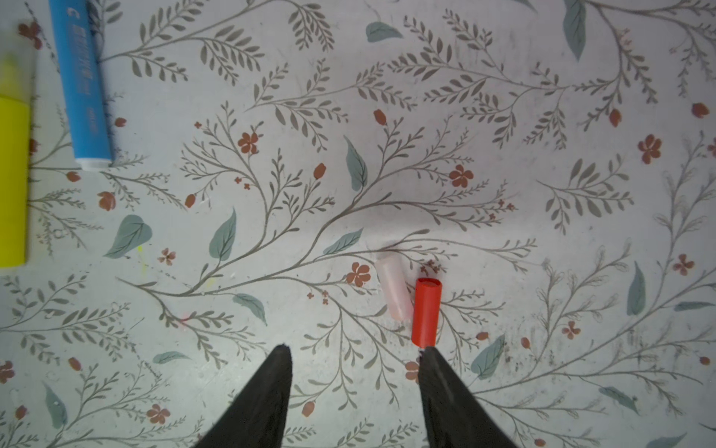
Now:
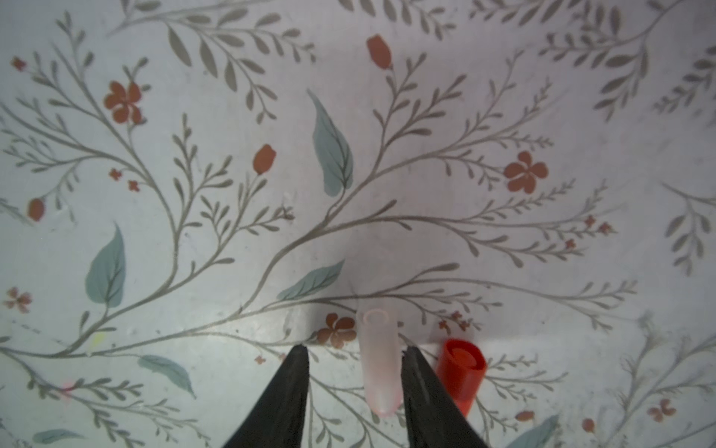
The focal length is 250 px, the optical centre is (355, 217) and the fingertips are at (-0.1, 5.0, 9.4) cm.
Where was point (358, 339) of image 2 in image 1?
[371, 280]
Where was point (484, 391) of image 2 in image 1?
[453, 317]
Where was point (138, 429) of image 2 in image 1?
[225, 350]
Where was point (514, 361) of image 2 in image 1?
[469, 294]
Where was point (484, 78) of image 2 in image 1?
[433, 128]
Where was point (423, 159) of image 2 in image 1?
[404, 170]
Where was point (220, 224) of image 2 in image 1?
[293, 208]
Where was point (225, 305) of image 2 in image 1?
[291, 258]
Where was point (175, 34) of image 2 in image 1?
[279, 110]
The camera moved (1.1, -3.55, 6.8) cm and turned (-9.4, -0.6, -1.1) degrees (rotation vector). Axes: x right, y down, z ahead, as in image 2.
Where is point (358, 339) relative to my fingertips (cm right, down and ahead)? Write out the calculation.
Same point in image 1: (371, 280)
Lens distortion: small
Corrected for the turn = (371, 280) rotated by (9.4, 0.6, 1.1) degrees = (372, 238)
Shift in y = 238 - 339 = -101 px
Pixels from centre = 238 - 217 = 21 px
Depth = (focal length * move down - pixels from centre * move ahead) / shift = (250 * (-3.55) - 21 * 6.8) / (-101) = (-887.5 - 142.8) / (-101) = -1030.3 / (-101) = 10.2 cm
Right of the camera ≈ 0.1 cm
Down from the camera ≈ 4.7 cm
Offset = (right, down, depth) - fingertips = (0.1, 4.7, 10.2) - (-0.1, 5.0, 9.4) = (0.2, -0.3, 0.8) cm
Between the fingers? maybe
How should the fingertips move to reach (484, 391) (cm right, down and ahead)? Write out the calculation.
Same point in image 1: (453, 317)
Lens distortion: small
Corrected for the turn = (453, 317) rotated by (9.4, 0.6, 1.1) degrees = (450, 274)
Shift in y = 274 - 391 = -117 px
Pixels from centre = 274 - 217 = 57 px
Depth = (focal length * move down - pixels from centre * move ahead) / shift = (250 * (-3.55) - 57 * 6.8) / (-117) = (-887.5 - 387.6) / (-117) = -1275.1 / (-117) = 10.9 cm
Right of the camera ≈ 5.6 cm
Down from the camera ≈ 7.1 cm
Offset = (right, down, depth) - fingertips = (5.6, 7.1, 10.9) - (-0.1, 5.0, 9.4) = (5.7, 2.1, 1.5) cm
Between the fingers? no
